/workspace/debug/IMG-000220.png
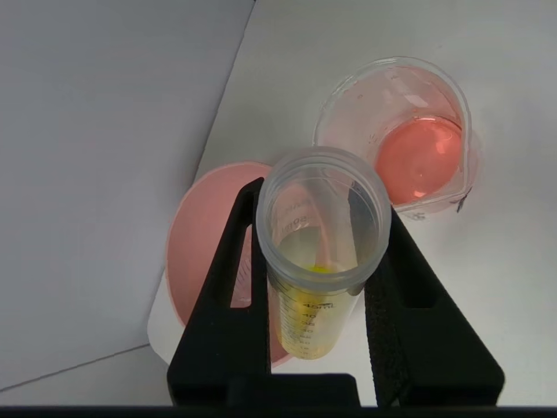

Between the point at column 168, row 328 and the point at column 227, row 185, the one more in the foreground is the point at column 227, row 185.
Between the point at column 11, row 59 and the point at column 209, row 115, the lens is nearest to the point at column 11, row 59.
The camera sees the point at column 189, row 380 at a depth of 6.4 centimeters.
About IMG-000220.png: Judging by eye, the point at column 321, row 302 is 9.8 centimeters from the camera.
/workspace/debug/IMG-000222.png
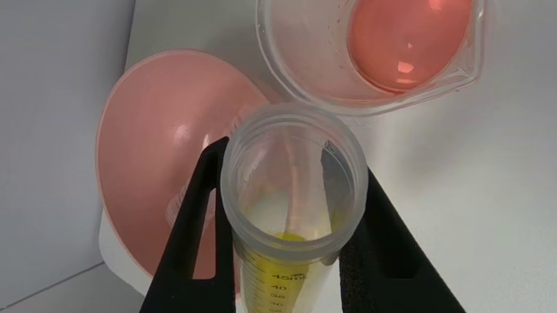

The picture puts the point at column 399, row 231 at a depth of 8.8 centimeters.
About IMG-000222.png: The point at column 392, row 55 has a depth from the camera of 24.4 centimeters.
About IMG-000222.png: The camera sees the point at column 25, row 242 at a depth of 31.9 centimeters.
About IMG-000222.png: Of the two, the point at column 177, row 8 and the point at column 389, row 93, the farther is the point at column 177, row 8.
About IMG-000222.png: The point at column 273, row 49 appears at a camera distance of 16.9 centimeters.
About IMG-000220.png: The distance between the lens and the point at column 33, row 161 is 26.5 centimeters.
